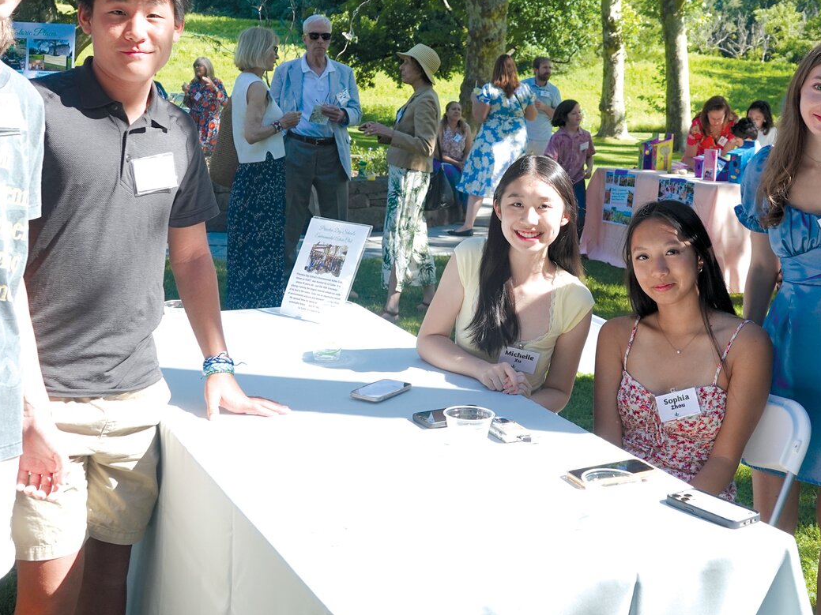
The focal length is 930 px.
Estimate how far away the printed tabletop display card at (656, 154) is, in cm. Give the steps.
Endpoints: (660, 134), (660, 170)
Real size ≈ 30.7 cm
Apparent size = 170 − 134 = 36 px
Distance from the camera = focal length × real size / apparent size = 930 × 30.7 / 36 = 793.1 cm
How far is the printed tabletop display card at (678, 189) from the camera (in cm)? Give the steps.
Endpoints: (658, 191), (694, 191)
Real size ≈ 27.5 cm
Apparent size = 694 − 658 = 36 px
Distance from the camera = focal length × real size / apparent size = 930 × 27.5 / 36 = 710.4 cm
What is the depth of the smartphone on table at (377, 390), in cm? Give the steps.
Endpoints: (350, 396), (411, 386)
Real size ≈ 14.5 cm
Apparent size = √((411 − 350)² + (396 − 386)²) = 62 px
Distance from the camera = focal length × real size / apparent size = 930 × 14.5 / 62 = 217.5 cm
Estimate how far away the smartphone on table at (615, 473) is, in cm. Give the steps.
Endpoints: (569, 482), (653, 467)
Real size ≈ 15.7 cm
Apparent size = √((653 − 569)² + (482 − 467)²) = 85 px
Distance from the camera = focal length × real size / apparent size = 930 × 15.7 / 85 = 171.8 cm
